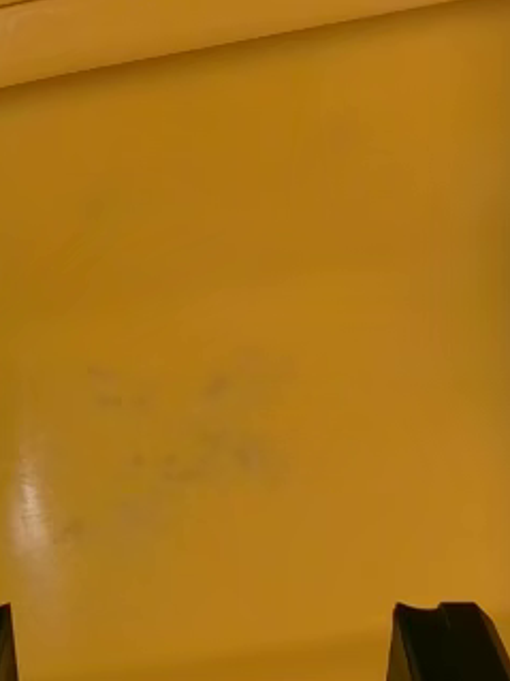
Given 10 centimetres, is the surface at (163, 359) nearer the camera than that?
no

How far into the scene is the surface at (325, 592), counting from the camera? [centimetres] Roughly is fine. Tell me briefly.
Its depth is about 31 centimetres.

So which is further, the surface at (141, 1) or the surface at (86, 263)? Tell me briefly.
The surface at (86, 263), by depth.

